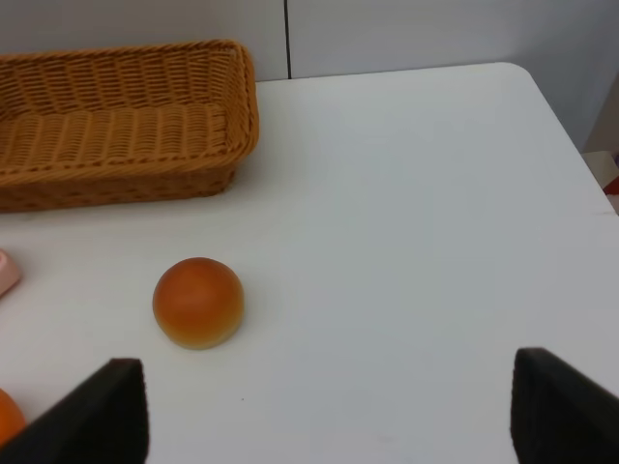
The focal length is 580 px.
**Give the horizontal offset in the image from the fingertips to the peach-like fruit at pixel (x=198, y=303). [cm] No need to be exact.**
left: 8 centimeters

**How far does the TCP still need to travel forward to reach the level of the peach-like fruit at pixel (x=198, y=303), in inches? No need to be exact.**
10 inches

